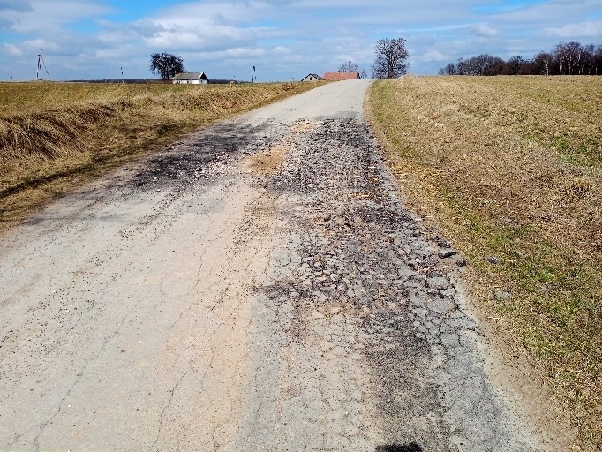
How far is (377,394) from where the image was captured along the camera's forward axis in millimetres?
3432

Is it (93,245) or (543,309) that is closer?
(543,309)

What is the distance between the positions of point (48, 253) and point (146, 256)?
3.97 feet

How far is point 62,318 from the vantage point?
14.4ft

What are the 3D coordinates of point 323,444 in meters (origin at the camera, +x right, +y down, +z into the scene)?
(0.14, 1.40, 3.02)

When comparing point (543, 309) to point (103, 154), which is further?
point (103, 154)

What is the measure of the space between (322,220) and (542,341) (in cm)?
355

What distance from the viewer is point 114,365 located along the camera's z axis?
376 cm

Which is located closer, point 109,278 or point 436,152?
point 109,278

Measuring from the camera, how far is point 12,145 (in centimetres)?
1035

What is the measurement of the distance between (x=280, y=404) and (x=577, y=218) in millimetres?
5397

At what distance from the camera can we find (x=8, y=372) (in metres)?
3.66

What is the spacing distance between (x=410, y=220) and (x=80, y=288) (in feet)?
14.5

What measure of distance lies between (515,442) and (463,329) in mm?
1259

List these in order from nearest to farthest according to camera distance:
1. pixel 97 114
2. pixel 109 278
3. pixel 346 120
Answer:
pixel 109 278
pixel 97 114
pixel 346 120

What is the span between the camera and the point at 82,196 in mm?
8070

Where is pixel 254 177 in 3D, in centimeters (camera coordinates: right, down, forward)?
(-92, -97, 938)

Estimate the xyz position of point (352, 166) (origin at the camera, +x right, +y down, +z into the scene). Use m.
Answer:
(1.12, -1.29, 10.20)

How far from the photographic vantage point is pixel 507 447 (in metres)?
3.01

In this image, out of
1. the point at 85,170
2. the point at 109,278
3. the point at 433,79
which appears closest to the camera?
the point at 109,278

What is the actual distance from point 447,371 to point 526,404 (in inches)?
23.2

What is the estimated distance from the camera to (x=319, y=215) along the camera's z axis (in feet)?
23.3

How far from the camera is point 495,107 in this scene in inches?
744
